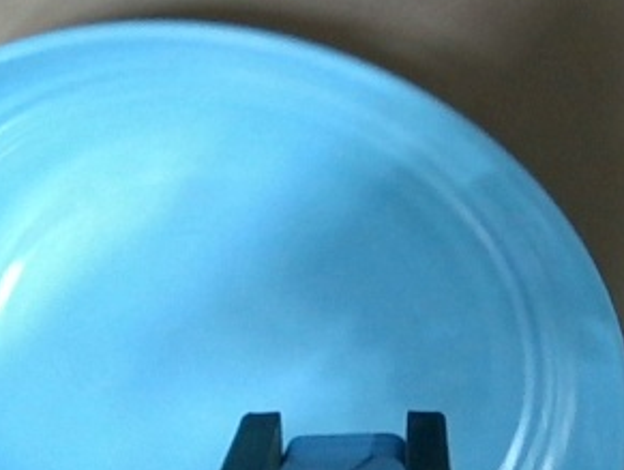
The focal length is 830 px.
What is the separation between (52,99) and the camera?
180 millimetres

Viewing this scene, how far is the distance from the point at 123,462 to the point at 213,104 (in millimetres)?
105

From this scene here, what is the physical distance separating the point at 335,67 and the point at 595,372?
9.1cm

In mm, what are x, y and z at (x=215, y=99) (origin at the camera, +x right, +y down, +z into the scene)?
(-20, -29, 178)

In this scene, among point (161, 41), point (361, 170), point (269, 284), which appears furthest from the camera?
point (269, 284)

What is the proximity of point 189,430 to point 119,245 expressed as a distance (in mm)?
54

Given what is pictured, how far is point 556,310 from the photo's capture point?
18.4 centimetres

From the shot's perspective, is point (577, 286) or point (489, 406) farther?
point (489, 406)

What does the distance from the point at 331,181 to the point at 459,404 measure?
2.63 inches

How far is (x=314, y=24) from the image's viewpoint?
180 millimetres

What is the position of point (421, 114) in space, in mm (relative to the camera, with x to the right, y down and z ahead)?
(22, -24, 161)

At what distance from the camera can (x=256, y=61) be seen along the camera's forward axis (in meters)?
0.16

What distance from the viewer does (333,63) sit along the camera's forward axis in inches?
6.07

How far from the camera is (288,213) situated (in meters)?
0.19

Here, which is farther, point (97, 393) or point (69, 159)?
point (97, 393)

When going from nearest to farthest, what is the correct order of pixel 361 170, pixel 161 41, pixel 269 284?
pixel 161 41 → pixel 361 170 → pixel 269 284

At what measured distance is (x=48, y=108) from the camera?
18.2 cm

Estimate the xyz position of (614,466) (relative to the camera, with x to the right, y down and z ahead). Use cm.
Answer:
(6.9, 5.3, 18.9)

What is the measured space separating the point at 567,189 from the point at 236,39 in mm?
86

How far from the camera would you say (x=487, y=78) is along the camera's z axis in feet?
0.59

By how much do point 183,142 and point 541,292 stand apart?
0.09m

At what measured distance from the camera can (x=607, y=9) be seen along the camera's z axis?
0.563 feet

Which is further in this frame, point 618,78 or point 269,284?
point 269,284
